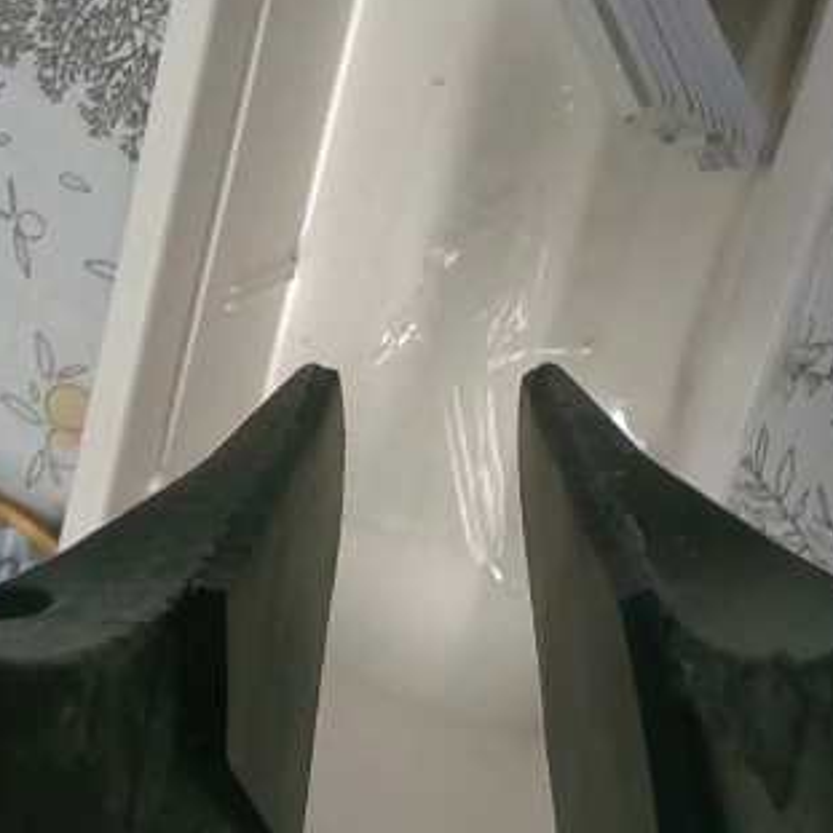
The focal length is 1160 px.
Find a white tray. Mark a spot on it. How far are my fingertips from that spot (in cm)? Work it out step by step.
Where the fingertips would meet: pixel (428, 391), depth ≈ 14.9 cm
White tray: pixel (411, 223), depth ≈ 22.6 cm
Ahead = object depth − fingertip depth = 22.6 − 14.9 = 7.7 cm
Right of the fingertips ≈ -0.4 cm
Down from the fingertips ≈ -2.3 cm
Total distance = √(ahead² + right² + down²) = √(7.7² + (-0.4)² + (-2.3)²) = 8.0 cm
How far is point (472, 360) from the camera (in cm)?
22.7
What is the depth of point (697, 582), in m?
0.08
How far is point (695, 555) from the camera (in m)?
0.08
